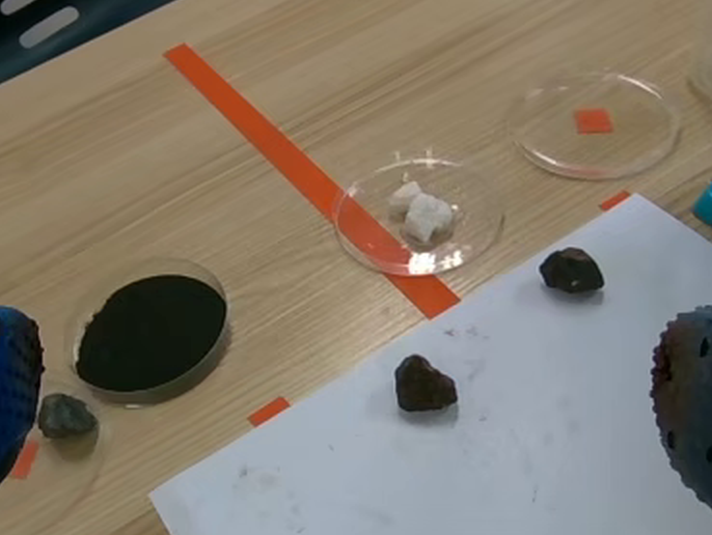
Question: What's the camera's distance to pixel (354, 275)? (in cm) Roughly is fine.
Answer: 41 cm

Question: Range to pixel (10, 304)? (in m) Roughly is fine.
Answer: 0.42 m

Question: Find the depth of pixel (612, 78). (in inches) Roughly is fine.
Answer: 20 in

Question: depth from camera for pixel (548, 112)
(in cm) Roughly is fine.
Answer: 48 cm

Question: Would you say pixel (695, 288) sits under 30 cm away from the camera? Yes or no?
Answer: no

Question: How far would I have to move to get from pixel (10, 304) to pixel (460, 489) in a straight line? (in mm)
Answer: 274 mm

